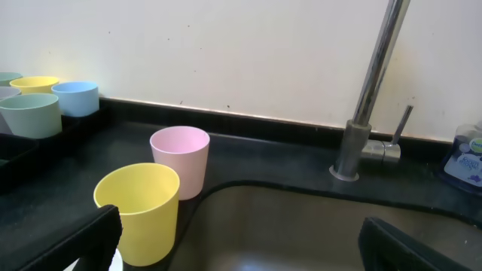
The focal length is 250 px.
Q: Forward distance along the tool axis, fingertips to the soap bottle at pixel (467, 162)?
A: 23.3 cm.
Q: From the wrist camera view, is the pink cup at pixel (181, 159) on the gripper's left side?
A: Yes.
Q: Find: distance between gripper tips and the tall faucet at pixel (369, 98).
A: 30.5 cm.
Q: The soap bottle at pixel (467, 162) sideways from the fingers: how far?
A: Right: 31.8 cm.
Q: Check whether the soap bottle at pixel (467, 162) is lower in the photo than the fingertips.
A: No.
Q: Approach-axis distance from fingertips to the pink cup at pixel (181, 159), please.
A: 14.8 cm.
